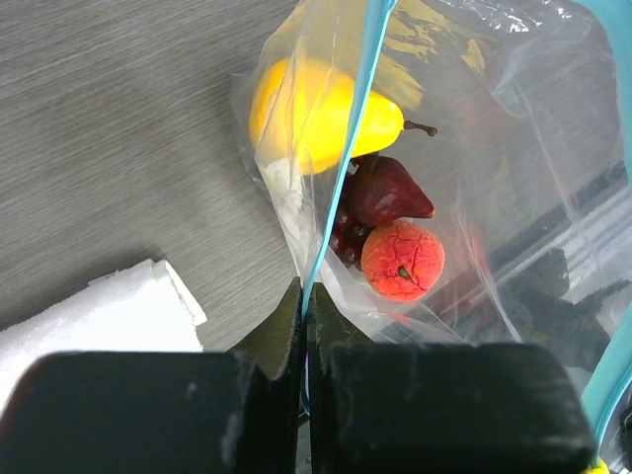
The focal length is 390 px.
- Could you figure out which of the surface at (554, 451) and the surface at (147, 179) is farther away?
- The surface at (147, 179).
- Give me the direct distance from the surface at (185, 275) to the surface at (158, 319). (in millimeters) Write numbers in words.
- Sixty-three millimetres.
- How far does the surface at (554, 451) sit from the surface at (45, 304)? (in millimeters) Write numbers in words.
- Three hundred twenty-nine millimetres.
- Looking at this photo, what's the depth of the surface at (45, 304)? (in millimeters) Write numbers in words.
- Two hundred seventy-seven millimetres.
